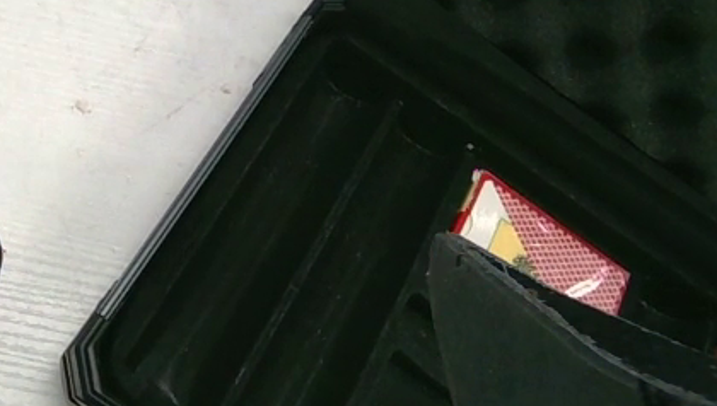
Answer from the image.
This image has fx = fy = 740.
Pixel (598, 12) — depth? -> Around 35.5 cm
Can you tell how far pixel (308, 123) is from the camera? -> Around 35.1 cm
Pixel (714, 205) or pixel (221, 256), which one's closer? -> Pixel (221, 256)
